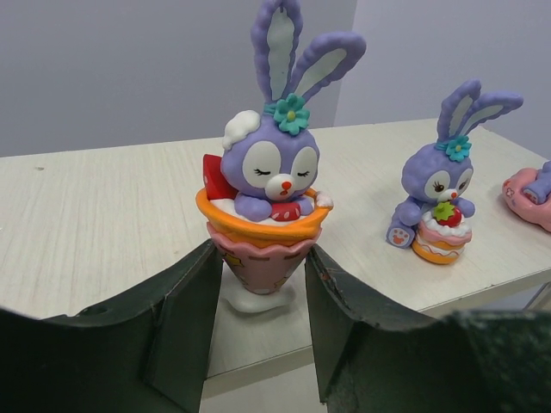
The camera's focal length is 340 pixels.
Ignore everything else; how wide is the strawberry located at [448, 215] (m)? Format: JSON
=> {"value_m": 0.013}
